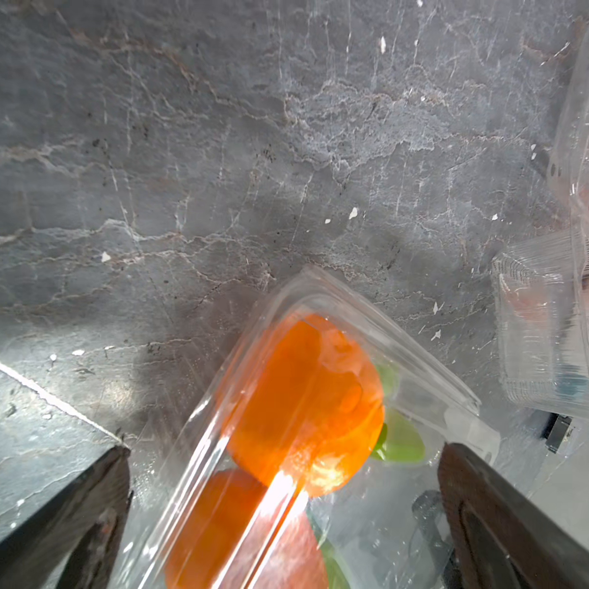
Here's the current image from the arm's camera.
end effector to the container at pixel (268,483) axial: 0.02 meters
